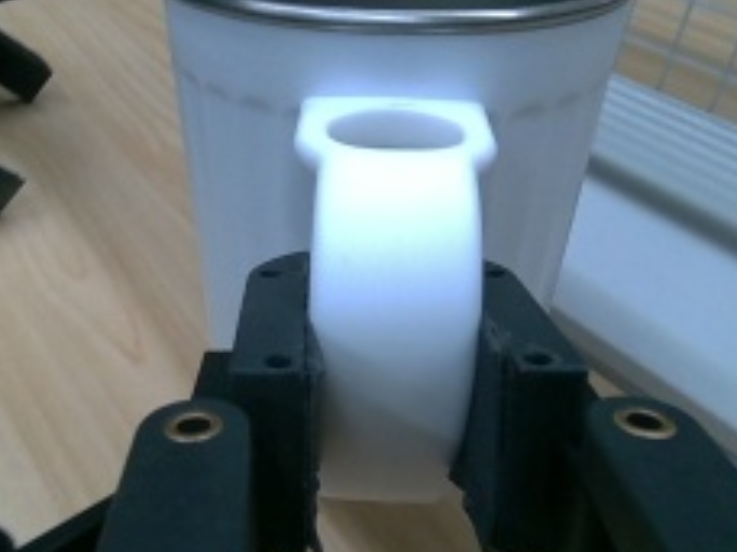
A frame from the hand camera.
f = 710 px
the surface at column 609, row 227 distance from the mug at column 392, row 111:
0.19 m
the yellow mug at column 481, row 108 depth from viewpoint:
not in the image
